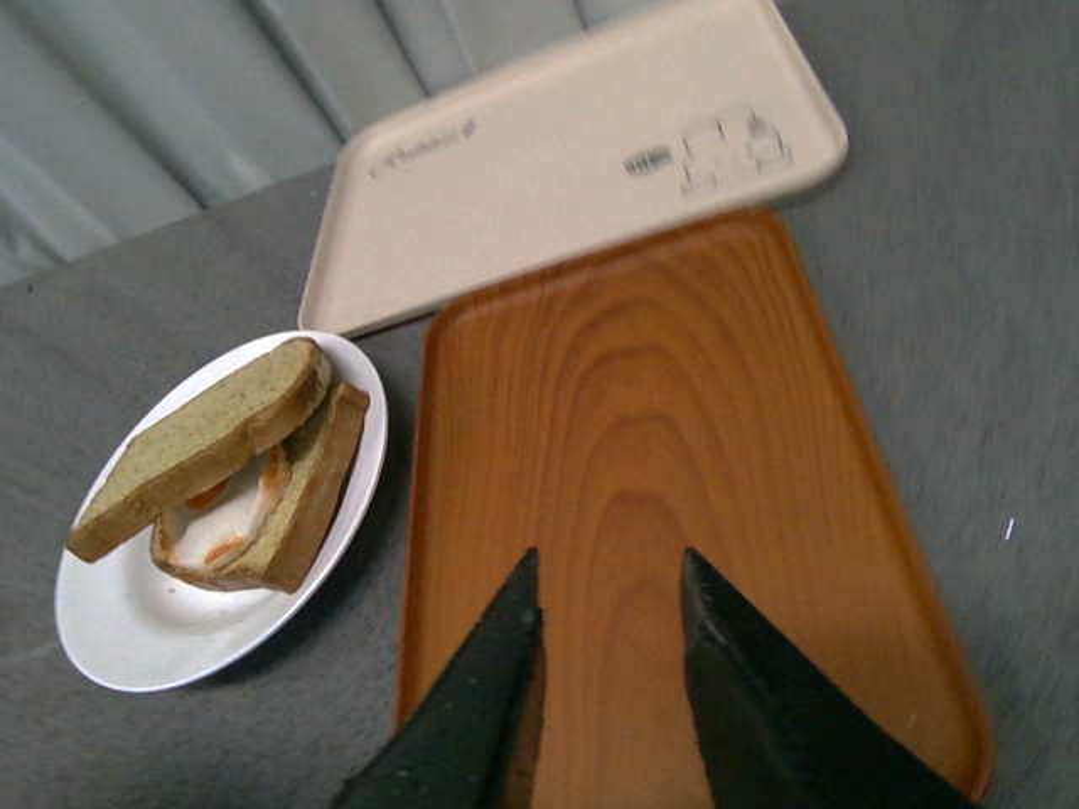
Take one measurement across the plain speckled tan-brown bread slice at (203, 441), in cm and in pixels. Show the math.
Physical size: about 14.9 cm
Edges: (74, 527), (327, 360)
Size in the image = sqrt((327 - 74)^2 + (527 - 360)^2) = 303 px
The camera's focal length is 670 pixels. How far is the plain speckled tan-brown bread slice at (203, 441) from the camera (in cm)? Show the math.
Depth = focal length * physical size / size in the image = 670 * 14.9 / 303 = 32.9 cm
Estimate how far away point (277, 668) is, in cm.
33.8
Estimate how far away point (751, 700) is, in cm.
7.2
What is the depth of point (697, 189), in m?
0.42
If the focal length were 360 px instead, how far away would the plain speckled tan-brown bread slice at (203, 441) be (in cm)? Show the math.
Depth = focal length * physical size / size in the image = 360 * 14.9 / 303 = 17.7 cm
